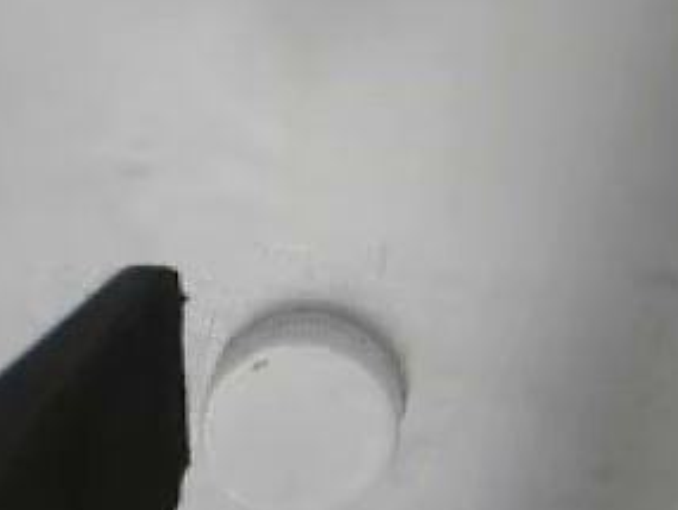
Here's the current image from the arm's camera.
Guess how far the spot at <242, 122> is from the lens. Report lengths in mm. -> 225 millimetres
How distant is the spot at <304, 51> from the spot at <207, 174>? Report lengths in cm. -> 3.1 centimetres
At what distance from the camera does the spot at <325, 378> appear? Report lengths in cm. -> 23.8 centimetres
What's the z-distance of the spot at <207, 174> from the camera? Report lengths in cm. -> 23.0 centimetres
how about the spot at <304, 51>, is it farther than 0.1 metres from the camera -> Yes
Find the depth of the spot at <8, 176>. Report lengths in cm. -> 23.4 centimetres
